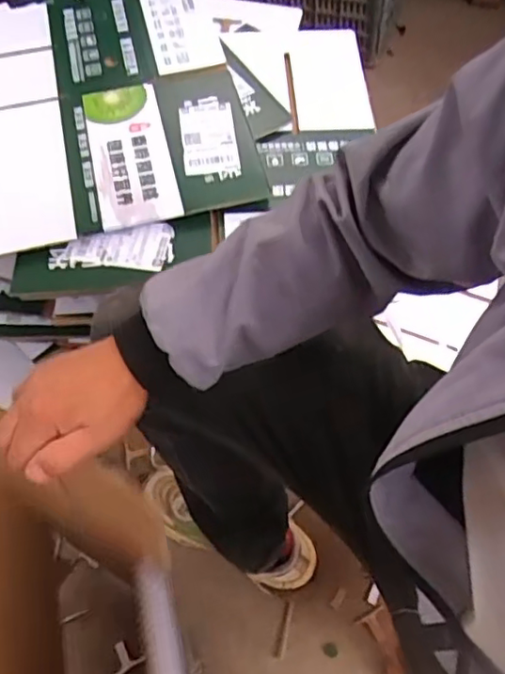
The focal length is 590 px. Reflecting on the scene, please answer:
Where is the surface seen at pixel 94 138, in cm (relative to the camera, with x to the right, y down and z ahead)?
(-22.2, -27.9, 82.9)

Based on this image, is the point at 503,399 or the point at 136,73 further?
the point at 136,73

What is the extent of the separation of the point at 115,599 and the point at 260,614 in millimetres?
222

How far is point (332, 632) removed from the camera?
0.89 metres

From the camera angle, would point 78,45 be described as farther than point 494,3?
No

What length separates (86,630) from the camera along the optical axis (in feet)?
2.98

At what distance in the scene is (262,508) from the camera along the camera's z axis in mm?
789

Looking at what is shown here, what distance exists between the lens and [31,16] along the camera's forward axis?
38.92 inches

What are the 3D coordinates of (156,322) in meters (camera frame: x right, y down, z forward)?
(-0.075, -0.012, 0.474)

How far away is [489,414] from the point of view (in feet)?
0.95

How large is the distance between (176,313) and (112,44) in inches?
25.51

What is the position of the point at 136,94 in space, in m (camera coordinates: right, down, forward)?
(-0.172, -0.362, 0.873)

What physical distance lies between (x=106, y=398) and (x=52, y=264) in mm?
362

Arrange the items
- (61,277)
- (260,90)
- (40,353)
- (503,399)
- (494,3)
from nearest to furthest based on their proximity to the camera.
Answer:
1. (503,399)
2. (61,277)
3. (260,90)
4. (40,353)
5. (494,3)

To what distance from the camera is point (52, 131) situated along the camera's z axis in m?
0.90

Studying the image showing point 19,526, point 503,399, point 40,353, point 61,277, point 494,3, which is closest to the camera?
point 503,399

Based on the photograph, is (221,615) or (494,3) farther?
(494,3)

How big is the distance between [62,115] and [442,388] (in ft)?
2.55

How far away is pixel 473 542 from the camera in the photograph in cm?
36.3

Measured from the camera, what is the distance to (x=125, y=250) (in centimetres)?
77.6

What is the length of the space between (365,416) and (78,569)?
0.59m

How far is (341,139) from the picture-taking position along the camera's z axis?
86.1 centimetres

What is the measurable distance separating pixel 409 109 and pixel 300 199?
1.24 metres
